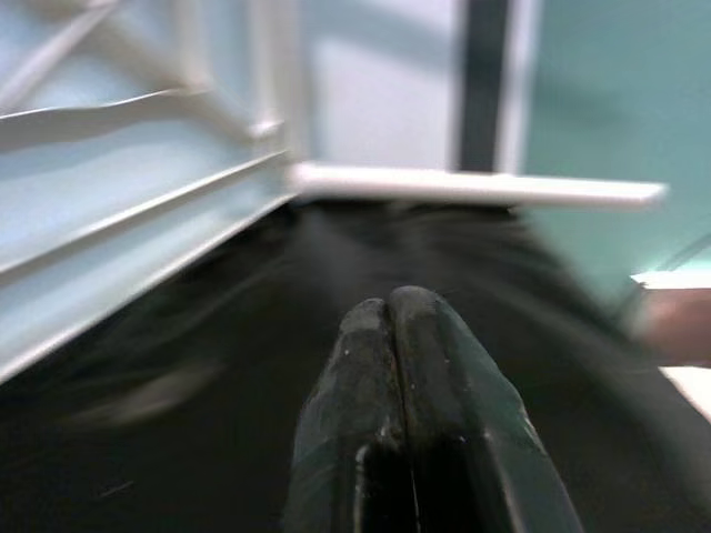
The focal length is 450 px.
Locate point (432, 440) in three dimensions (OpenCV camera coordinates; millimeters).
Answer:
(10, 23, 58)

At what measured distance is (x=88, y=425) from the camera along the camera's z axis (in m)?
0.241

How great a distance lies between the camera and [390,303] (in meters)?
0.085

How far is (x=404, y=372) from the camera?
68 mm

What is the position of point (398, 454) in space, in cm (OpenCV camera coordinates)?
(0.5, 2.6, 5.9)

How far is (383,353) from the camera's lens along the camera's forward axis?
0.235ft

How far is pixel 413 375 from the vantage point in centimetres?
6.6

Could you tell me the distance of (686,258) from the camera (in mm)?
806

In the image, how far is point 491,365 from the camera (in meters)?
0.068

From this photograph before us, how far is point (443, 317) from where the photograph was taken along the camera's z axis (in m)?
0.076

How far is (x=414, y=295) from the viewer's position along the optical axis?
0.084 metres
